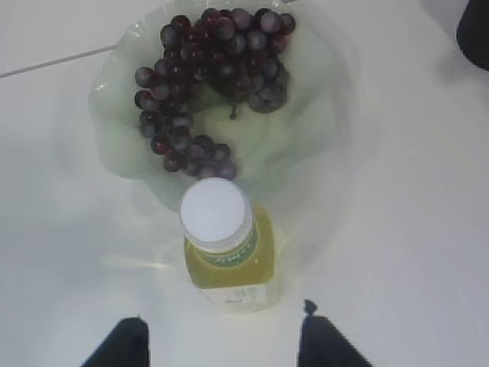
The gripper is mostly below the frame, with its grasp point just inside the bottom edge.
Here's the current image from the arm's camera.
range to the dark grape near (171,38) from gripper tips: 437 mm
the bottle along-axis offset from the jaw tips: 205 mm
